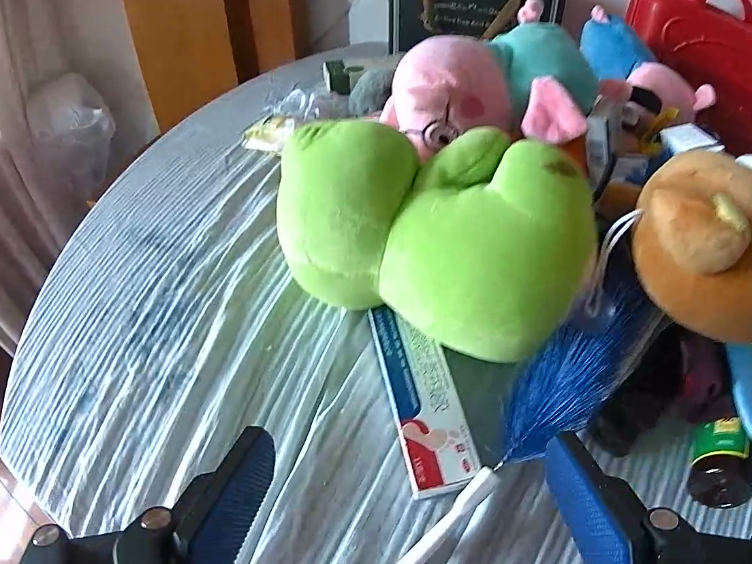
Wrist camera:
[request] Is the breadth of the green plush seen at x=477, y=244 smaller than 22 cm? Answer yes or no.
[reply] yes
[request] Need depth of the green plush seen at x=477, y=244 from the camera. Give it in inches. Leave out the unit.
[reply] 7.9
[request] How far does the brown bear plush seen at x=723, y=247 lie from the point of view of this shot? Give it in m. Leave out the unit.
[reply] 0.132
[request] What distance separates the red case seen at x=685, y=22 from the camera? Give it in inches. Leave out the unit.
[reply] 14.0
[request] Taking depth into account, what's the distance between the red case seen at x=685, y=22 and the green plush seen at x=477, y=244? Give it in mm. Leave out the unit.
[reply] 521
